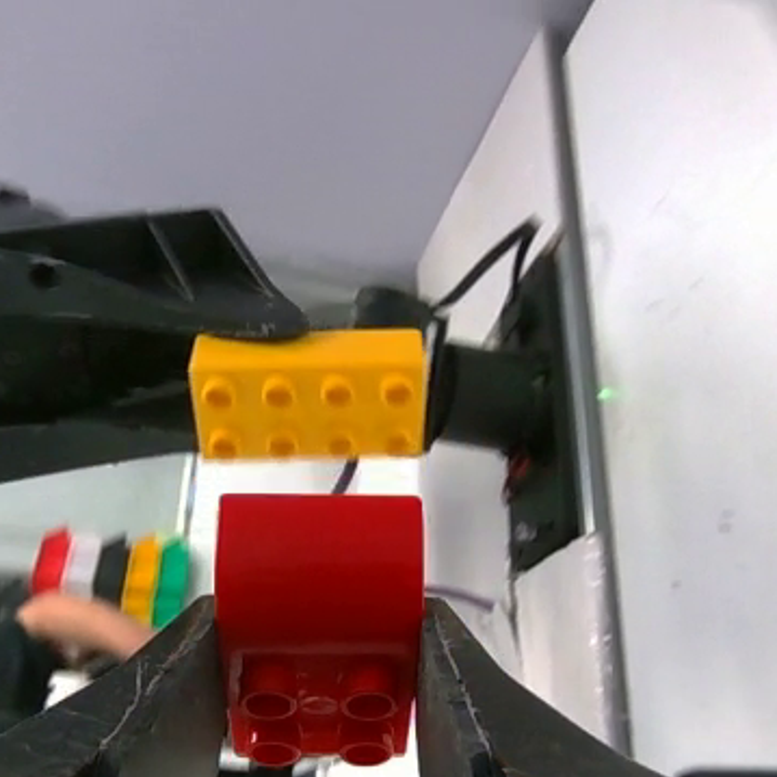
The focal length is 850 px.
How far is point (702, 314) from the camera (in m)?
0.382
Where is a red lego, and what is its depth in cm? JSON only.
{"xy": [319, 574], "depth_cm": 12.7}
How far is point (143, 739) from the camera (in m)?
0.086
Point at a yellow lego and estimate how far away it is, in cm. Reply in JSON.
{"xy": [327, 392], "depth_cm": 22.8}
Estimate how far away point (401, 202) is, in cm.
77.7
